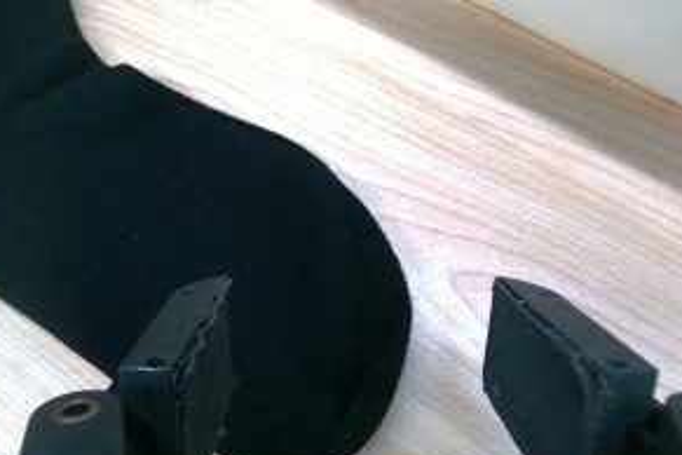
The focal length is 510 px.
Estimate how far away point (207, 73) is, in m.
0.17
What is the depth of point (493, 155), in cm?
15.2
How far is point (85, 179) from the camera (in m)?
0.17
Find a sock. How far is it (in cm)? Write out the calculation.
Location: (48, 174)
Opposite edges: (52, 331), (196, 103)
Apparent size = sqrt((196 - 52)^2 + (331 - 103)^2) = 270 px
Real size: about 8.5 cm
Depth = focal length * real size / apparent size = 510 * 8.5 / 270 = 16.1 cm
